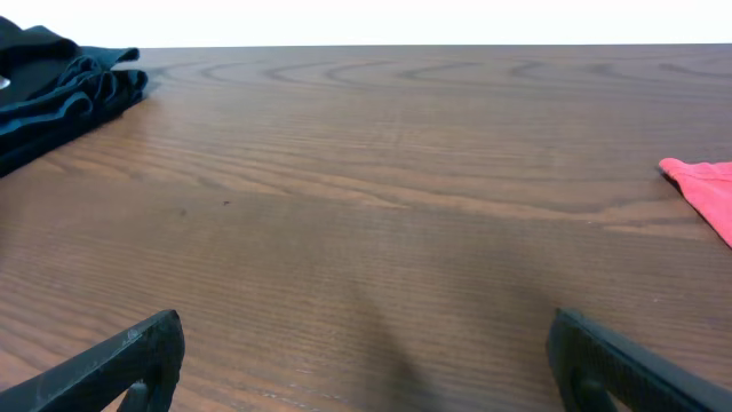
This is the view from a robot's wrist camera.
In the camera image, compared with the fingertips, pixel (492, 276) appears higher.
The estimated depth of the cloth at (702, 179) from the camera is 283 millimetres.
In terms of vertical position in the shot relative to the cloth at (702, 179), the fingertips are further down.
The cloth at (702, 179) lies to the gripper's right.
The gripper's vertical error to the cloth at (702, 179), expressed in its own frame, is 29 millimetres down.
